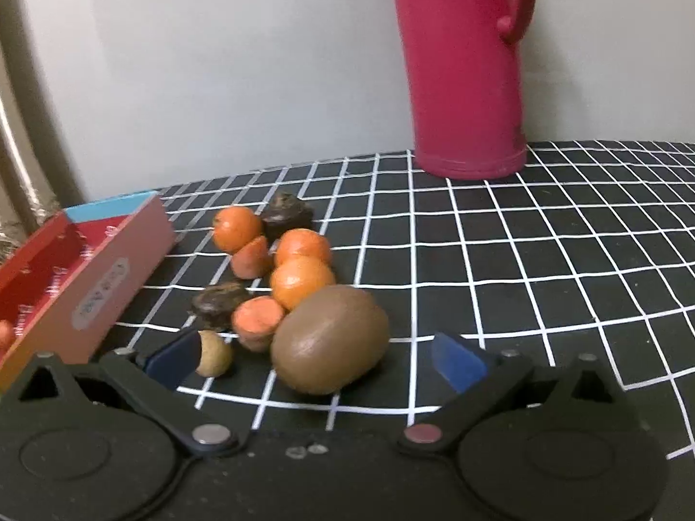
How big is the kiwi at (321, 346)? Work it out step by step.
Actual size ≈ 5.8 cm
Opposite edges: (281, 380), (375, 303)
Apparent size = √((375 − 281)² + (380 − 303)²) = 122 px
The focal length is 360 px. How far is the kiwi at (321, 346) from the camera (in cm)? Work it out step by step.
Depth = focal length × actual size / apparent size = 360 × 5.8 / 122 = 17.1 cm
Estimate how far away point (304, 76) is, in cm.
42.5
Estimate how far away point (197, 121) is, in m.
0.486
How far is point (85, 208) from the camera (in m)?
0.349
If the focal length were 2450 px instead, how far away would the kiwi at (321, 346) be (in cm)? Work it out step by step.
Depth = focal length × actual size / apparent size = 2450 × 5.8 / 122 = 116.5 cm
